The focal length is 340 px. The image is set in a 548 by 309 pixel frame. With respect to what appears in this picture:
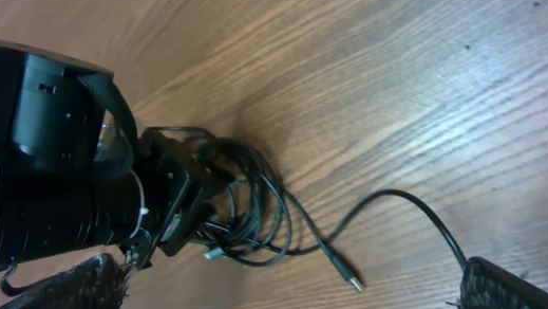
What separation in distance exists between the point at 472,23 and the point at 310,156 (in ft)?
0.579

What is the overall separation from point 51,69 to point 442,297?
12.34 inches

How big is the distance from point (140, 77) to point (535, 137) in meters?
0.456

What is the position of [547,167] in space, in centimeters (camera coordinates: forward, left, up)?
(22.8, -19.4, -1.0)

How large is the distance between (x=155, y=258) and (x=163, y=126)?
0.178 m

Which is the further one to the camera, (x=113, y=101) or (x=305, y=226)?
(x=305, y=226)

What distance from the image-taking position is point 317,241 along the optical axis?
1.094 feet

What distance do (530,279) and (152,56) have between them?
0.473 meters

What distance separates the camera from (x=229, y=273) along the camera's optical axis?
0.399 m

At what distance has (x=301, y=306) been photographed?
0.347 metres

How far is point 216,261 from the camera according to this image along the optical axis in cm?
41.1

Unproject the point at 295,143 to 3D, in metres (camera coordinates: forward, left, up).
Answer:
(0.345, -0.022, 0.011)

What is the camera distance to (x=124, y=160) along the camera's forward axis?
250mm

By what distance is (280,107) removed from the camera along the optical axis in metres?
0.354

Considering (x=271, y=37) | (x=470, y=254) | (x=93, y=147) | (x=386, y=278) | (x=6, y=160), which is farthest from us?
(x=271, y=37)

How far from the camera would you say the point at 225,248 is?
38.3 centimetres

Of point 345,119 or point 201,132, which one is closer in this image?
point 345,119

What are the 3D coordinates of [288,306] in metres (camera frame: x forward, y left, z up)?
(0.355, -0.016, -0.156)

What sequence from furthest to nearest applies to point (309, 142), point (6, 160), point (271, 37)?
1. point (271, 37)
2. point (309, 142)
3. point (6, 160)

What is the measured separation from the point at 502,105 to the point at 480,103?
0.56 inches

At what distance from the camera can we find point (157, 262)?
1.548 feet

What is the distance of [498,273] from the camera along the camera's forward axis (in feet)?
0.253

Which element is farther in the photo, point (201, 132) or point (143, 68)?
point (143, 68)
